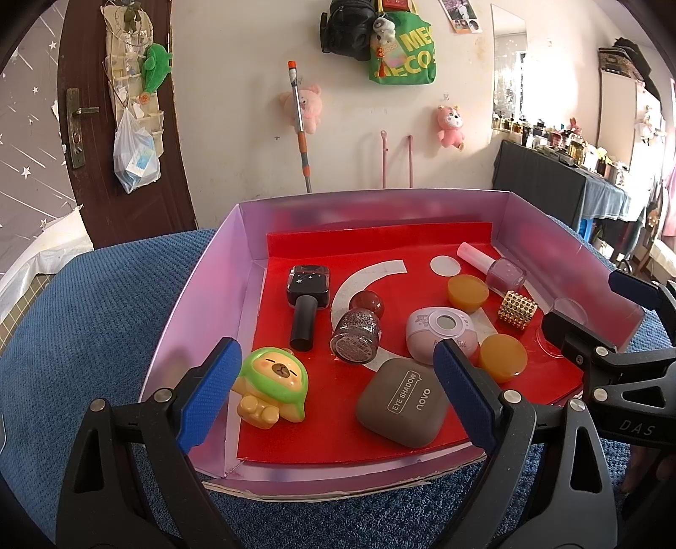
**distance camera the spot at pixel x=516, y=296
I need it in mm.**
173 mm

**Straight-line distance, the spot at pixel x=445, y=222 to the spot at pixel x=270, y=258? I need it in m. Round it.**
0.19 m

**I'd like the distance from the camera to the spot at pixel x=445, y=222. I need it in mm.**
266 mm

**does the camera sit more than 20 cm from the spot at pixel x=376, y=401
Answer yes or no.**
No

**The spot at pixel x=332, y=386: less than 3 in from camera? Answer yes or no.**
No

